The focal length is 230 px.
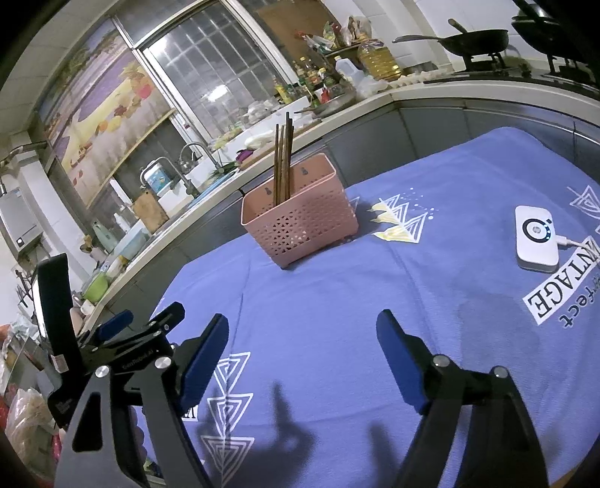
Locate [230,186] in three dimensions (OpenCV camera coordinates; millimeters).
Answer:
(-274, -269, 825)

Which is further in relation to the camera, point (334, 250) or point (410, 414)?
point (334, 250)

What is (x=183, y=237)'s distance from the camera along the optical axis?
884 millimetres

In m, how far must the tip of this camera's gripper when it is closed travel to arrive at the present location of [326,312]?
0.15

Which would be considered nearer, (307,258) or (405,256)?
(405,256)

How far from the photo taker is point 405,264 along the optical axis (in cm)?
26.2

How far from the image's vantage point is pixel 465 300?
18.7 centimetres

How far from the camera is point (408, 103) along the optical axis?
26.32 inches

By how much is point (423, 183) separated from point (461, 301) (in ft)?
0.83

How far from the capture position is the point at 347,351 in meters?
0.23

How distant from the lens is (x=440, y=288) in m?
0.21

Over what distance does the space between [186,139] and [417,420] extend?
1565mm

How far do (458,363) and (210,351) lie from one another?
0.19 meters

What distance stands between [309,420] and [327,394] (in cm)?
3.4

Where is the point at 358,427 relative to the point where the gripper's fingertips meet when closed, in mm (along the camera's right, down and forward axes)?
(49, 117, 32)

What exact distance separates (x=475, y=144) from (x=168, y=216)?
154.0 centimetres

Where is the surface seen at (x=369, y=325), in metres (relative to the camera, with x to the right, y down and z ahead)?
(0.073, 0.074, 0.233)

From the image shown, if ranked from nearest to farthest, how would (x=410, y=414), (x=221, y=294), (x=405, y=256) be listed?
(x=410, y=414)
(x=405, y=256)
(x=221, y=294)

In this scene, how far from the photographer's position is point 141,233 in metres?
1.24

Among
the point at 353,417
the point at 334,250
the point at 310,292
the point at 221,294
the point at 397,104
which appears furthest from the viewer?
the point at 397,104

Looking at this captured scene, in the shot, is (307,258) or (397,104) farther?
(397,104)

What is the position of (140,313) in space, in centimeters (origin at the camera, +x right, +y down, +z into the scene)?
(-88.4, 30.8, 100.5)

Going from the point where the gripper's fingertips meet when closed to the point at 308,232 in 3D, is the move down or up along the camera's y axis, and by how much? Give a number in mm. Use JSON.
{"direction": "up", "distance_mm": 73}

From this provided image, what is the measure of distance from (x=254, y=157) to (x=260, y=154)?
66mm

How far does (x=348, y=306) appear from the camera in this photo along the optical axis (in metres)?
0.27

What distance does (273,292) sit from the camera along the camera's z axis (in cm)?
35.8

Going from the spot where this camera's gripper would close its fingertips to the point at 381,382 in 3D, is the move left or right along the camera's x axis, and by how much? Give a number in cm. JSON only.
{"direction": "right", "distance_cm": 7.3}
